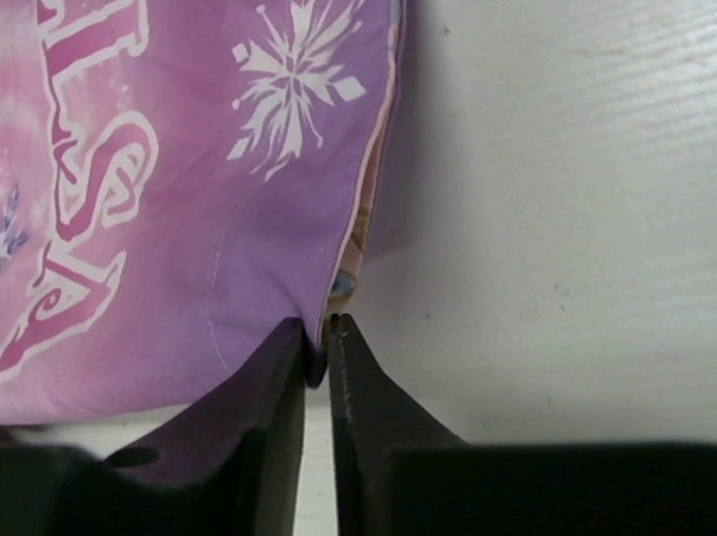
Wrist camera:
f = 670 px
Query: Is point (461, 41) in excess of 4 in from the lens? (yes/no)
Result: yes
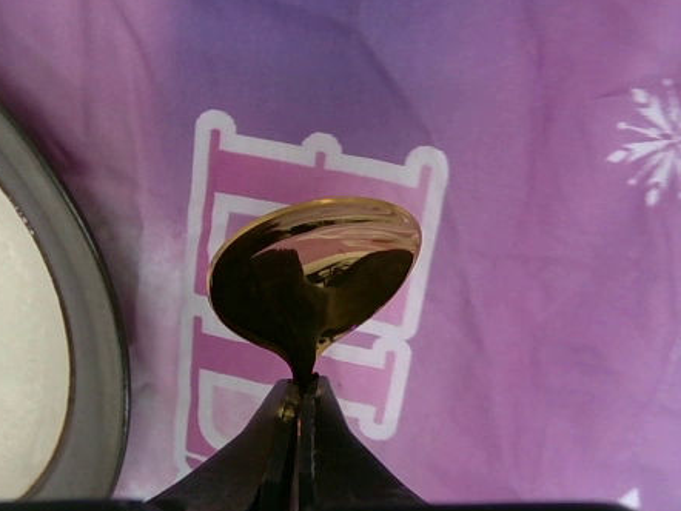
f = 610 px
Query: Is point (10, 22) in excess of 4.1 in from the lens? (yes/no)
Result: yes
